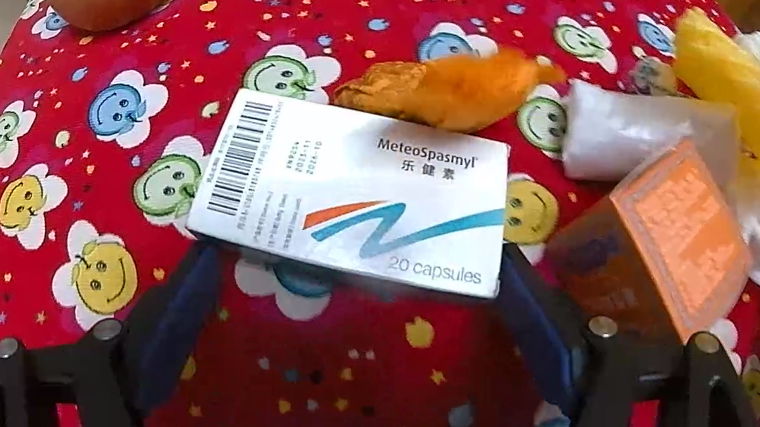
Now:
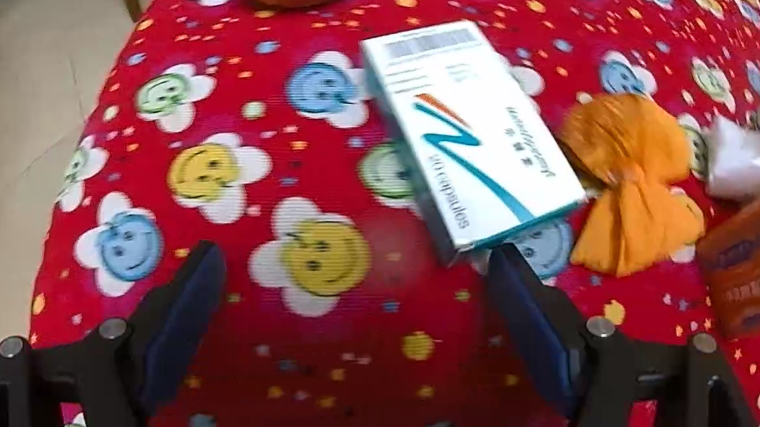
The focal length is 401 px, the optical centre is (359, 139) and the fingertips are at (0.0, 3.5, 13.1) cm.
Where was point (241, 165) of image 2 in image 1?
[45, 194]
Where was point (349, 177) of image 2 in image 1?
[126, 197]
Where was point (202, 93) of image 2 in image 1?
[26, 128]
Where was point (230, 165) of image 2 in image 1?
[37, 194]
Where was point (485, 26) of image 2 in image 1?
[286, 17]
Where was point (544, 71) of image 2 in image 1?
[345, 56]
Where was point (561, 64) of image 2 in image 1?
[370, 46]
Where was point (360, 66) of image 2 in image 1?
[150, 82]
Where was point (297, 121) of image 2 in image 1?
[92, 146]
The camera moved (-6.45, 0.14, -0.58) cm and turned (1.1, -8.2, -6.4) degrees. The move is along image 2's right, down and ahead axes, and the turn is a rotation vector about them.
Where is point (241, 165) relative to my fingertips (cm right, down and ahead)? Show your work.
In image 1: (45, 194)
Lens distortion: too large to triangulate
Estimated depth ≈ 14.7 cm
Right of the camera ≈ -4.5 cm
Down from the camera ≈ 1.0 cm
From the fingertips = (right, down, depth) − fingertips = (-4.5, 1.0, 14.7) − (0.0, 3.5, 13.1) = (-4.5, -2.5, 1.6) cm
Between the fingers? no
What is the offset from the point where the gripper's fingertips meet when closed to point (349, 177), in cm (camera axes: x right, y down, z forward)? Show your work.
In image 1: (126, 197)
Lens distortion: too large to triangulate
Estimated depth ≈ 14.3 cm
Right of the camera = (x − centre x) × depth / focal length = (349 − 359) × 14.3 / 401 = -0.4 cm
Down from the camera = (y − centre y) × depth / focal length = (177 − 139) × 14.3 / 401 = 1.4 cm
From the fingertips = (right, down, depth) − fingertips = (-0.4, 1.4, 14.3) − (0.0, 3.5, 13.1) = (-0.4, -2.1, 1.2) cm
Between the fingers? no
